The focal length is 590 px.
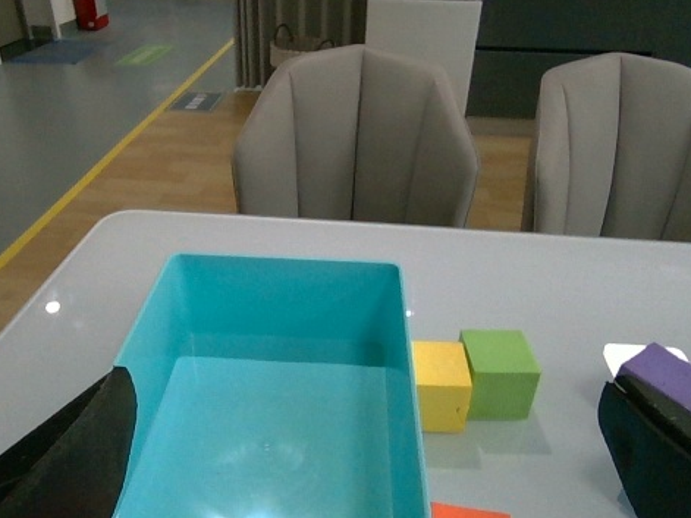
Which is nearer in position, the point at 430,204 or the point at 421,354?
the point at 421,354

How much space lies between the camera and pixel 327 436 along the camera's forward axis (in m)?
0.540

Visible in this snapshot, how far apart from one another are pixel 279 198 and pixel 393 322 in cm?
47.8

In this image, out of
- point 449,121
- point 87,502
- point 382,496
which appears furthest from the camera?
point 449,121

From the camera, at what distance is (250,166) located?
968 millimetres

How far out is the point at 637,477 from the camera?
9.2cm

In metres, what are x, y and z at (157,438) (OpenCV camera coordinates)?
(-0.174, 0.165, 0.528)

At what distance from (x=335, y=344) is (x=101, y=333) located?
0.270 meters

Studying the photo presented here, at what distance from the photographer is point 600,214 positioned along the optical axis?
103.4 centimetres

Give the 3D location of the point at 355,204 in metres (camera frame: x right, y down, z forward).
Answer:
(0.017, -0.095, 1.031)

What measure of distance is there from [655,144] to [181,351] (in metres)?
0.850

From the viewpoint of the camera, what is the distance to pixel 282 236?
3.090ft

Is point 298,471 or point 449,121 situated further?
point 449,121

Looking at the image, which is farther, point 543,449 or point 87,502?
point 543,449

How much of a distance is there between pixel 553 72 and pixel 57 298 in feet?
2.774

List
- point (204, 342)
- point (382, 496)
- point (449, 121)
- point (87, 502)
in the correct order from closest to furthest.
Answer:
point (87, 502) → point (382, 496) → point (204, 342) → point (449, 121)

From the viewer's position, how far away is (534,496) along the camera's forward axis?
496 millimetres

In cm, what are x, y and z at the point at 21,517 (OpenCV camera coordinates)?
(-3.8, 3.0, 6.5)

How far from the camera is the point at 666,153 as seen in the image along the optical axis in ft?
3.331

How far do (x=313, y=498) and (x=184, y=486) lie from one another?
11.0cm

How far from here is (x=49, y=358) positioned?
0.619m

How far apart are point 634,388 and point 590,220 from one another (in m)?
1.012

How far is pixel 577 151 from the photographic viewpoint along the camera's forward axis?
3.290 feet
